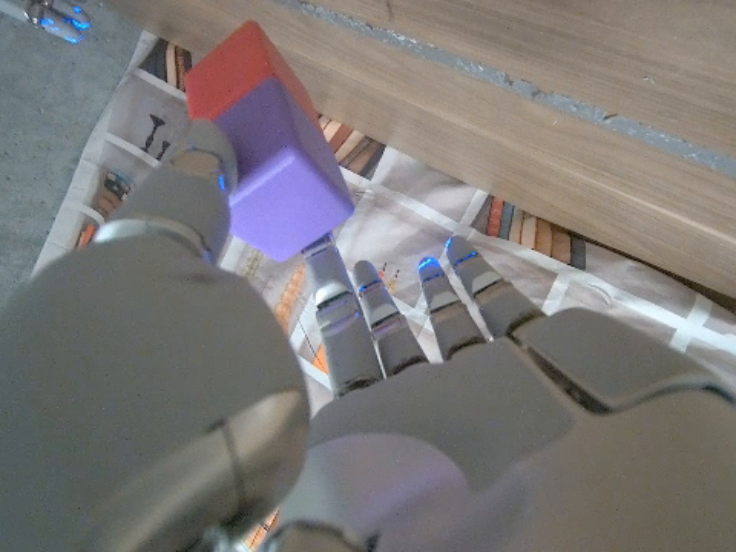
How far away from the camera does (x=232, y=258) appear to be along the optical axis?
2.254ft

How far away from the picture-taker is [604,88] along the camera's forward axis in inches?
8.92

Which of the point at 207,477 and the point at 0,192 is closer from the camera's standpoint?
the point at 207,477

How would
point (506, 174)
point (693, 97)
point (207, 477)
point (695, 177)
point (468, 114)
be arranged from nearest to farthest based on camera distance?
point (207, 477)
point (693, 97)
point (695, 177)
point (468, 114)
point (506, 174)

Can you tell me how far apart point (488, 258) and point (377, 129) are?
0.25 m

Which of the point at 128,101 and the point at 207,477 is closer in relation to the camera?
the point at 207,477

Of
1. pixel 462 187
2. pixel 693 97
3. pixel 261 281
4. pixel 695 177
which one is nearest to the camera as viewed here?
pixel 693 97

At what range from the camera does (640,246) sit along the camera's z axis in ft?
1.29

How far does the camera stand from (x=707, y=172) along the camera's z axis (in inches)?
9.25

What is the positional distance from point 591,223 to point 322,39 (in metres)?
0.38

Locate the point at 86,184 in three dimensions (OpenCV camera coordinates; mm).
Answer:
(-618, -185, 841)

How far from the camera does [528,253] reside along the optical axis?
0.48 meters

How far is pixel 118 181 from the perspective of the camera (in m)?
0.81

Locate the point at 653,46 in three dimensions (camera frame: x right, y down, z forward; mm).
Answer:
(164, -121, 182)

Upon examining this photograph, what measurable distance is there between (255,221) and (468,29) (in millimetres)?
227

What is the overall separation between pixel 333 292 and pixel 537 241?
0.43m

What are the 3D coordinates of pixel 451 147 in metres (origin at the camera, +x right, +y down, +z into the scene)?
(0.115, -0.159, 0.458)

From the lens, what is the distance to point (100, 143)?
841 millimetres

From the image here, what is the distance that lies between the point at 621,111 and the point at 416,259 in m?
0.35

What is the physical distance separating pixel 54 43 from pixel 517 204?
0.91 meters

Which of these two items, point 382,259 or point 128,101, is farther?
point 128,101

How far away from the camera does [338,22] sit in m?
0.35

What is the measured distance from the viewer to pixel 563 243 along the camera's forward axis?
467mm
